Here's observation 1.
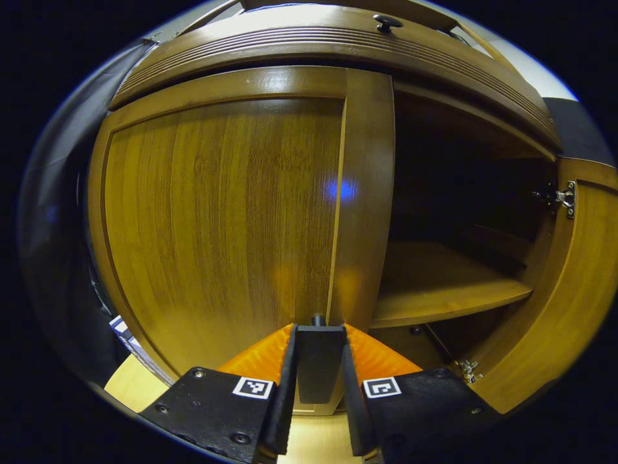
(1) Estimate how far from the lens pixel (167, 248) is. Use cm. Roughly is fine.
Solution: 13 cm.
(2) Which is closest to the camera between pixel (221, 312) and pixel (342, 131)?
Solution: Pixel (342, 131).
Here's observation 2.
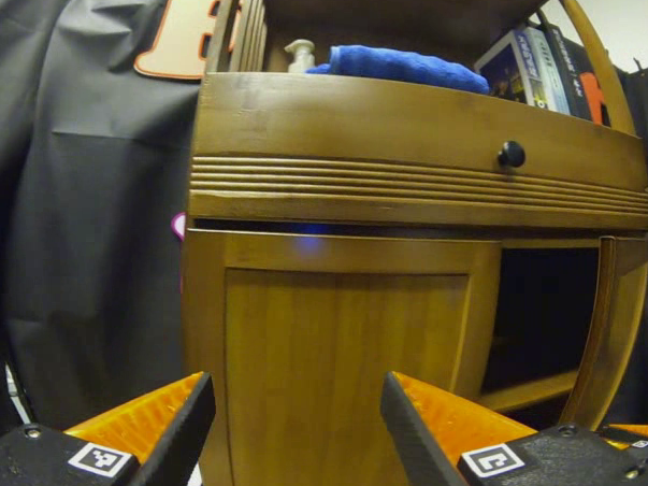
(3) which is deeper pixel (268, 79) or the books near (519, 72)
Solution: The books near (519, 72).
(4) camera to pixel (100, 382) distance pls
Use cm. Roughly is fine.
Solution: 49 cm.
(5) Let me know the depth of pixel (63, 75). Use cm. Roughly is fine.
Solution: 44 cm.
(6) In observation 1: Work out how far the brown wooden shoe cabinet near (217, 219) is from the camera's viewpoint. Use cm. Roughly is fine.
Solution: 13 cm.
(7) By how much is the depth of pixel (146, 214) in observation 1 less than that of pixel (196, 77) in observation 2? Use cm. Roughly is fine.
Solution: 46 cm.
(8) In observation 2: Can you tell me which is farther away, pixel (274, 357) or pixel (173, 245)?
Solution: Pixel (173, 245).
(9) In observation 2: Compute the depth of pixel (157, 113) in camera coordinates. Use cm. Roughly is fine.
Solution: 55 cm.
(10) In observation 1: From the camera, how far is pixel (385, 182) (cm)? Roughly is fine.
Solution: 11 cm.
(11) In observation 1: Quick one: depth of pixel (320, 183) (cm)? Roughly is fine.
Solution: 12 cm.
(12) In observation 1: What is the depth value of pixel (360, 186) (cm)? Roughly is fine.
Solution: 11 cm.
